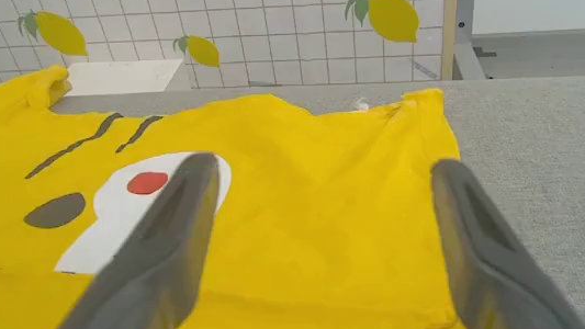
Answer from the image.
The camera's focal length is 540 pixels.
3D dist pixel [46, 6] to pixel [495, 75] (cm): 86.4
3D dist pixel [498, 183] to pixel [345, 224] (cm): 9.0
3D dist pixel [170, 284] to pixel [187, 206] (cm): 1.5
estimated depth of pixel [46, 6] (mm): 944
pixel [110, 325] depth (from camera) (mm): 73
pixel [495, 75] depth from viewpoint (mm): 1087
